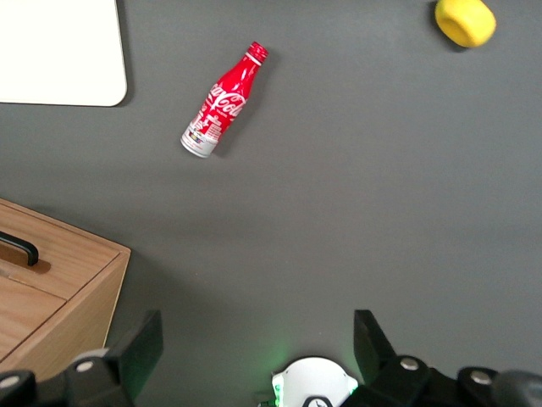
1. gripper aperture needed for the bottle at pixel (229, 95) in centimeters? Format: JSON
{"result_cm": 5.2}
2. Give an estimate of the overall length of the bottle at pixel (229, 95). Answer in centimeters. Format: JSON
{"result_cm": 18.6}
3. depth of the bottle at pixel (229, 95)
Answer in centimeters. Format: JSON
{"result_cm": 47.1}
